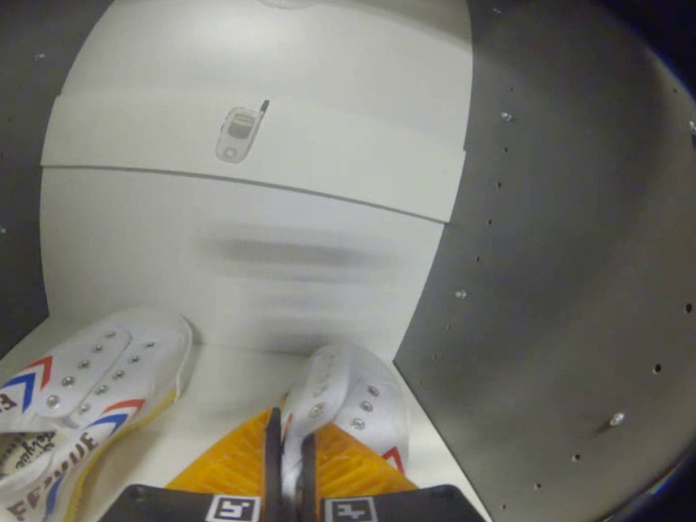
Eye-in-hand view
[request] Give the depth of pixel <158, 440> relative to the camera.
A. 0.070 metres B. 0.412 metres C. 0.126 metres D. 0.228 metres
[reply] C
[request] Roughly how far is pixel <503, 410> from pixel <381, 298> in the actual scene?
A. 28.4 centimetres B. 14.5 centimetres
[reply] B
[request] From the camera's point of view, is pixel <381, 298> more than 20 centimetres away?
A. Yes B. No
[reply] A
